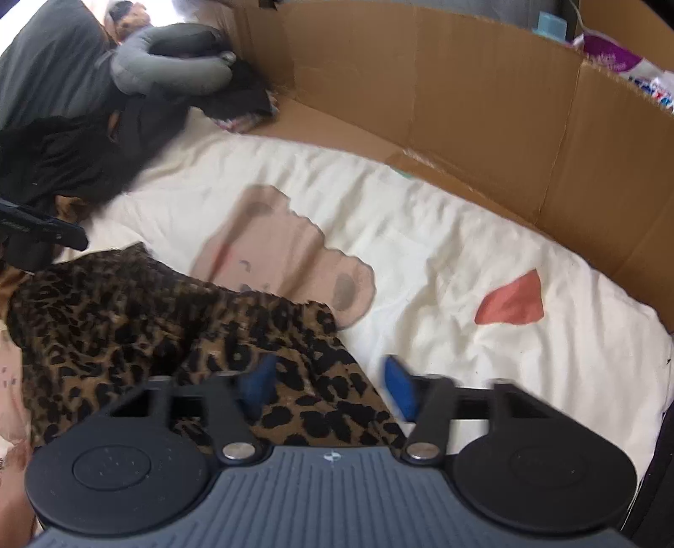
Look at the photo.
Is the brown corrugated cardboard wall near (464, 97) further away from the camera than point (188, 369)?
Options: No | Yes
Answer:
Yes
between the leopard-print brown-and-black garment near (139, 321) and point (93, 158) which is further from camera
Options: point (93, 158) | the leopard-print brown-and-black garment near (139, 321)
Answer:
point (93, 158)
Between the leopard-print brown-and-black garment near (139, 321) and the brown corrugated cardboard wall near (464, 97), how far is it?
Options: 154.3 cm | 64.6 cm | 99.9 cm | 41.8 cm
Answer:
41.8 cm
What distance separates point (429, 124) from the camera?
Options: 5.2 cm | 19.1 cm | 36.6 cm | 10.0 cm
Answer:
36.6 cm
What's the z-distance of point (583, 272) from the camera?
Options: 12.6 cm | 24.9 cm
Answer:
24.9 cm
